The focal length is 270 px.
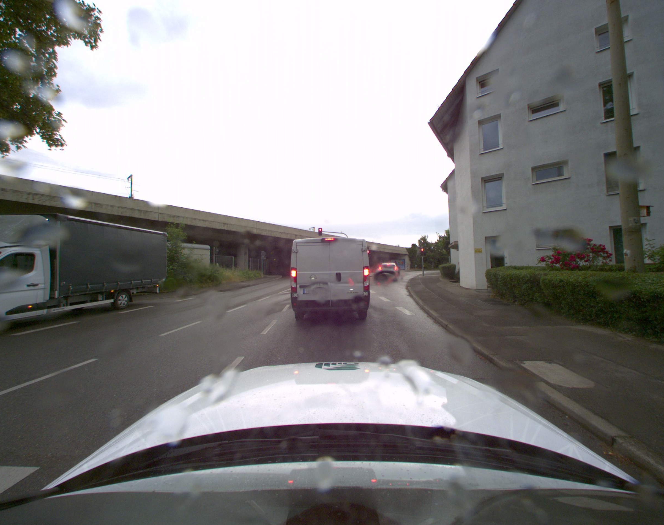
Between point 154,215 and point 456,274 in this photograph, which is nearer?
point 456,274

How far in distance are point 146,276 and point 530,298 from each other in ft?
46.5

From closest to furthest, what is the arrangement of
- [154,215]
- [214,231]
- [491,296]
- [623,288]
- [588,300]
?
[623,288], [588,300], [491,296], [154,215], [214,231]

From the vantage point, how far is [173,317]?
27.5 ft

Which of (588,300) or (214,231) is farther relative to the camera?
(214,231)

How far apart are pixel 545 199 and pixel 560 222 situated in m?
1.07

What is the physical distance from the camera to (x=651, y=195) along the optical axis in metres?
9.12

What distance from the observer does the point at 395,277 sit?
23.7m

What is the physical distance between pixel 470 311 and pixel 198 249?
1021 inches

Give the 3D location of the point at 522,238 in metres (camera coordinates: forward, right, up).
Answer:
(11.26, 8.06, 0.99)

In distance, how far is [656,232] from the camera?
904 cm

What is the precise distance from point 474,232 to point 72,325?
15.0 metres

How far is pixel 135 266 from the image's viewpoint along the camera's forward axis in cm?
1095

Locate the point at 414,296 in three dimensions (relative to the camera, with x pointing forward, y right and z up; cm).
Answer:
(1147, 353, -147)

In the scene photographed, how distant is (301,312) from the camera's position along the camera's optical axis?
6783 mm

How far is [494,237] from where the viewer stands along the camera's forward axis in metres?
12.1

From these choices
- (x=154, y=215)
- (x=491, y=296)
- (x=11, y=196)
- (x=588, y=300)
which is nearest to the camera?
(x=588, y=300)

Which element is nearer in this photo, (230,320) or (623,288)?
(623,288)

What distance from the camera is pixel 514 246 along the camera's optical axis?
37.5ft

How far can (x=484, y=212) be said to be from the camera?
12124mm

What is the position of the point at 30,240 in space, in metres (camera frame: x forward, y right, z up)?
(7.57, -8.51, 0.60)

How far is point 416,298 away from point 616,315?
20.5ft

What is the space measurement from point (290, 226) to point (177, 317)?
106 ft
